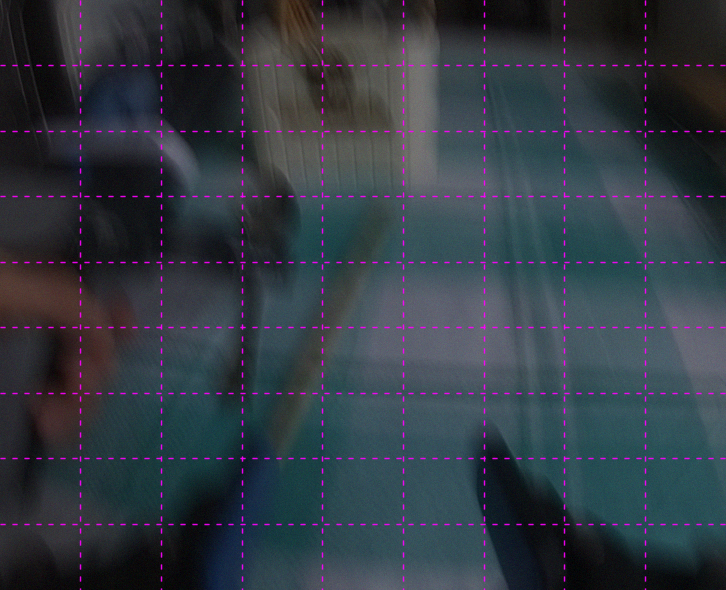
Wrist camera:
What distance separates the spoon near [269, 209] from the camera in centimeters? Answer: 33.4 cm.
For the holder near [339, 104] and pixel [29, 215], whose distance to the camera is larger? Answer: The holder near [339, 104].
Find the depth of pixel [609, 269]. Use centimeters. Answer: 28.2 cm.
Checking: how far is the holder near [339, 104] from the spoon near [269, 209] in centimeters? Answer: 10.8 cm.
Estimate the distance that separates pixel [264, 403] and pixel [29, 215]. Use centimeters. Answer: 13.6 cm.
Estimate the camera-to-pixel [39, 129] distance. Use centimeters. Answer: 84.5 cm.
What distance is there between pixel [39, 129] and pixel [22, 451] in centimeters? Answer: 103.9 cm.
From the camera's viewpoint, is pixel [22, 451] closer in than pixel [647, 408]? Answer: Yep.
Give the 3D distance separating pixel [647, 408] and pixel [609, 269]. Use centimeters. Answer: 11.7 cm.
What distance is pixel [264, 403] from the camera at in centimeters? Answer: 21.4 cm.
